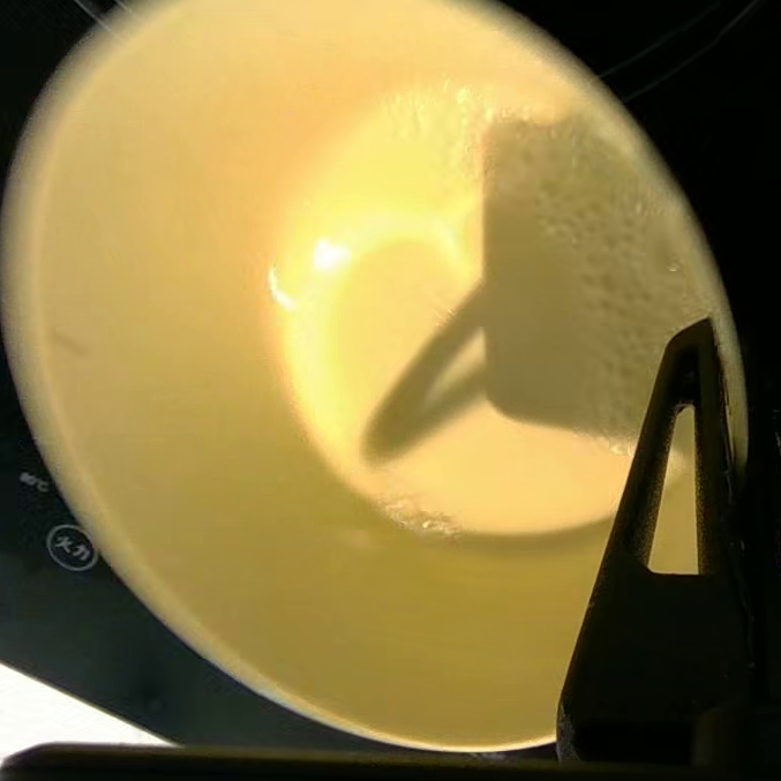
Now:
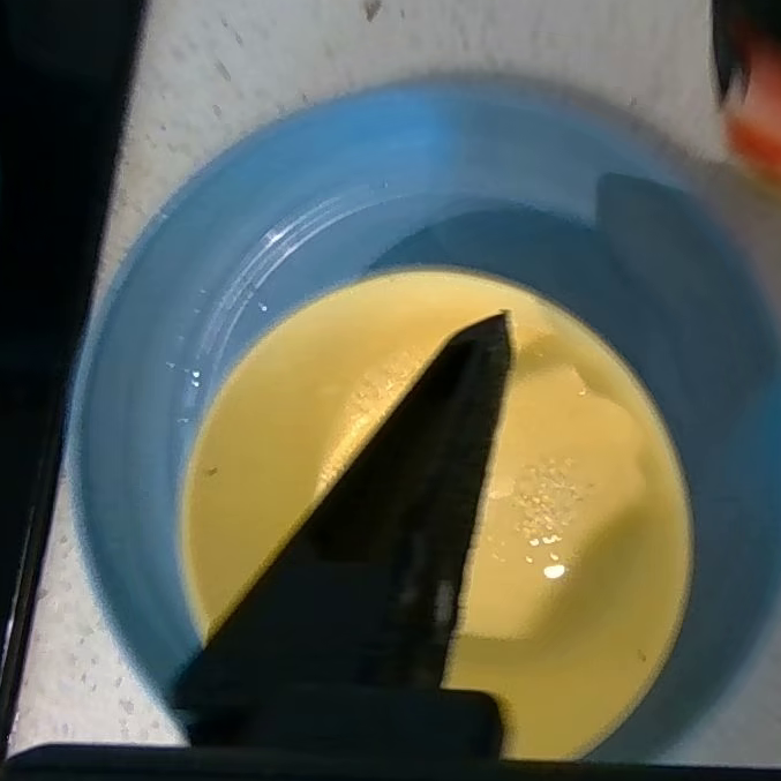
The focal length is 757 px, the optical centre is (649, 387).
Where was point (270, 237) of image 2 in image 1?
out of view
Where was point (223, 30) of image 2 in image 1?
out of view
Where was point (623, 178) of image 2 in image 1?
out of view
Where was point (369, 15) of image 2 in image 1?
out of view
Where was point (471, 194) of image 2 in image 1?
out of view
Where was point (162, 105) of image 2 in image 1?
out of view
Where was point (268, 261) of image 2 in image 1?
out of view
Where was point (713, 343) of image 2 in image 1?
out of view
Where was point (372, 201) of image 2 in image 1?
out of view
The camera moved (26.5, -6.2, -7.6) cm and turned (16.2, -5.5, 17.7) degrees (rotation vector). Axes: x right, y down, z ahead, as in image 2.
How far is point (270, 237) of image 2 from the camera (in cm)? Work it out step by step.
Same point in image 1: out of view, so can't triangulate
Depth by eye ≈ 21.0 cm
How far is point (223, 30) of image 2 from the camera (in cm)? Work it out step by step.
Same point in image 1: out of view, so can't triangulate
Depth by eye ≈ 21.5 cm
